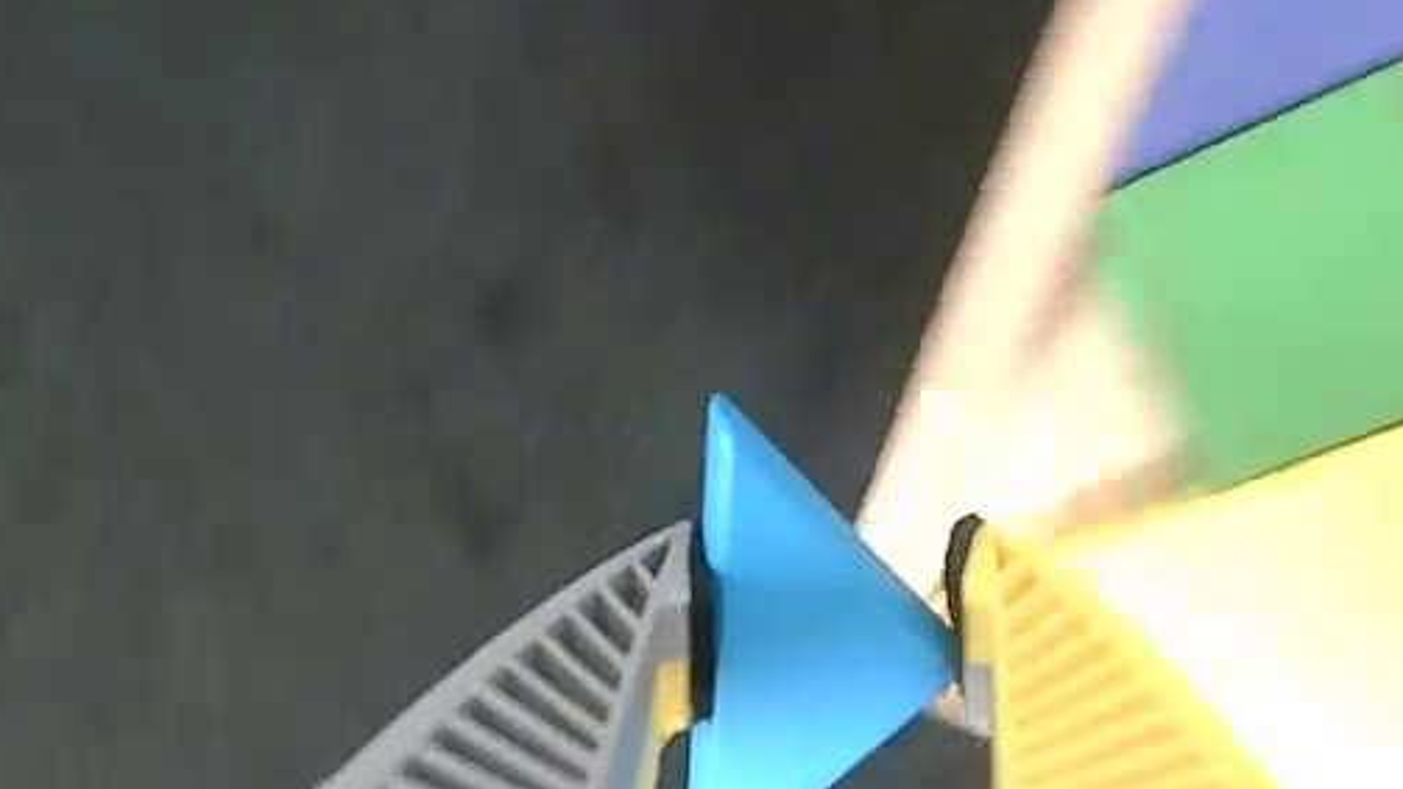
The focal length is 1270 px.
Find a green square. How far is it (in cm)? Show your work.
Position in the image: (1298, 266)
Edges: (1242, 134), (1360, 435)
Size in the image = sqrt((1360 - 1242)^2 + (435 - 134)^2) = 323 px
Physical size: about 3.6 cm
Depth = focal length * physical size / size in the image = 1270 * 3.6 / 323 = 14.2 cm
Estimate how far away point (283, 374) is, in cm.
17.7
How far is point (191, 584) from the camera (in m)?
0.186
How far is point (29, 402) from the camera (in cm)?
18.8
